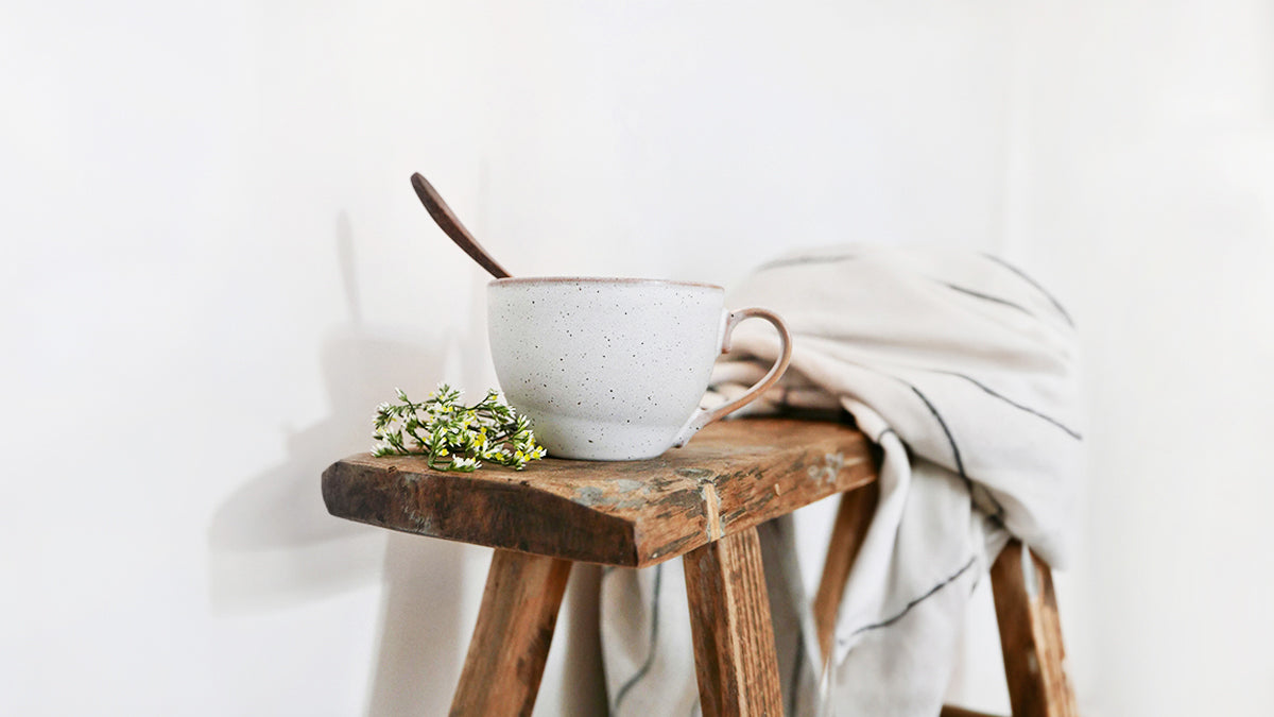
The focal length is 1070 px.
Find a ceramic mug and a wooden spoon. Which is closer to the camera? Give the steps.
Ceramic mug: at (614, 361), depth ≈ 46.0 cm
Wooden spoon: at (453, 226), depth ≈ 51.0 cm
Comparison: 46.0 < 51.0
Closer: ceramic mug
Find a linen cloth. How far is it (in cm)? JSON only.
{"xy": [937, 471], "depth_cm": 68.1}
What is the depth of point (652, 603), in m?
0.629
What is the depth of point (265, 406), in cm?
50.3
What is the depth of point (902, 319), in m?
0.709
